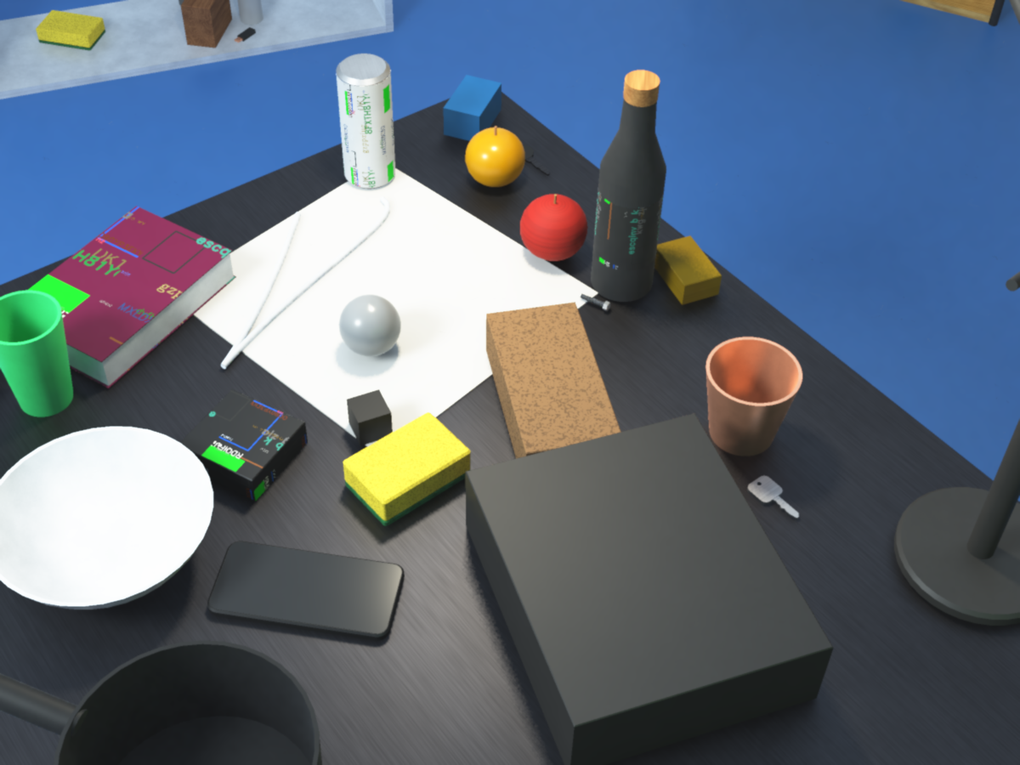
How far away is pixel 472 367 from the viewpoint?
1285 millimetres

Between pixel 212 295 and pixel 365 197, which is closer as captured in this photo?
pixel 212 295

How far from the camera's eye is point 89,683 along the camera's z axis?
105.3 centimetres

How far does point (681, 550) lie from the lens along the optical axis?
41.83 inches

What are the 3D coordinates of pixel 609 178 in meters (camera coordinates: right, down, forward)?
(0.089, -0.182, 1.256)

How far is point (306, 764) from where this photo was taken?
39.63 inches

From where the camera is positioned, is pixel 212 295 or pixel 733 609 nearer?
pixel 733 609

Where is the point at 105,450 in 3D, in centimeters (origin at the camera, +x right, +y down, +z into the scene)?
(-33.4, 5.7, 116.6)

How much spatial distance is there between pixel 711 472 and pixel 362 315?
0.347 metres

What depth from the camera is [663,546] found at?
1064 millimetres

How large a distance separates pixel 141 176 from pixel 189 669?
5.476ft

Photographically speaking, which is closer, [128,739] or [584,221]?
[128,739]

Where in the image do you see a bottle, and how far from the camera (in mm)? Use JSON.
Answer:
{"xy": [630, 197], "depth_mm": 1258}

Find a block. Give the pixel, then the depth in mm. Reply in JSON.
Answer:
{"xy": [472, 107], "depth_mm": 1507}

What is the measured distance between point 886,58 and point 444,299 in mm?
1758

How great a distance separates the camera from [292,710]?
3.218ft

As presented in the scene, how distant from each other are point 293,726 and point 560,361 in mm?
400

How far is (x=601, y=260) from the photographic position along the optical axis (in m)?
1.327

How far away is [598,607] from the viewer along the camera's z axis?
1025 millimetres
